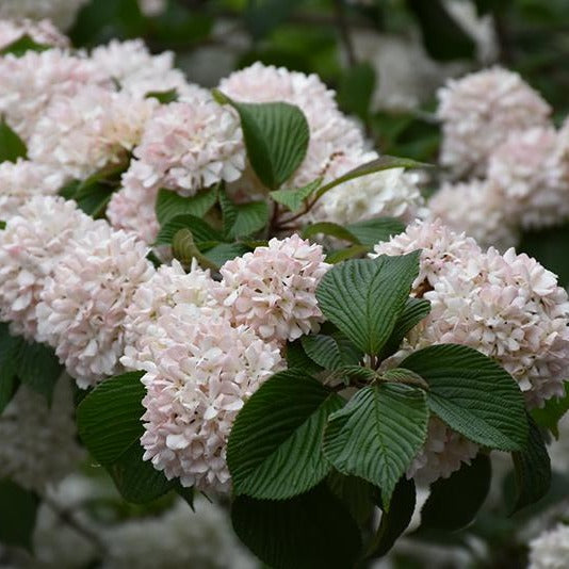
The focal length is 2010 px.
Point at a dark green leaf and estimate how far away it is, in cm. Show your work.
Position in the image: (281, 437)
Edges: (255, 497), (308, 376)
Apparent span = √((308 - 255)² + (497 - 376)²) = 132 px
Real span ≈ 6.0 cm
Depth = focal length × real span / apparent span = 2010 × 6.0 / 132 = 91.4 cm
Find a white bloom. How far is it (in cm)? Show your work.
Position in the image: (92, 302)
Edges: (77, 383), (111, 229)
Apparent span = √((111 - 77)² + (383 - 229)²) = 158 px
Real span ≈ 8.1 cm
Depth = focal length × real span / apparent span = 2010 × 8.1 / 158 = 103.0 cm
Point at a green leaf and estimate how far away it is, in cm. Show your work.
Position in the image: (472, 395)
Edges: (420, 350), (525, 441)
Apparent span = √((525 - 420)² + (441 - 350)²) = 139 px
Real span ≈ 6.3 cm
Depth = focal length × real span / apparent span = 2010 × 6.3 / 139 = 91.1 cm
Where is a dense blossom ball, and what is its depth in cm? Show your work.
Position in the image: (200, 394)
Edges: (181, 482), (217, 315)
Apparent span = √((217 - 181)² + (482 - 315)²) = 171 px
Real span ≈ 7.8 cm
Depth = focal length × real span / apparent span = 2010 × 7.8 / 171 = 91.7 cm
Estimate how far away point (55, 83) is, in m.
1.280
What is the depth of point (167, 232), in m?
1.081
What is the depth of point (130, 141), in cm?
117.9
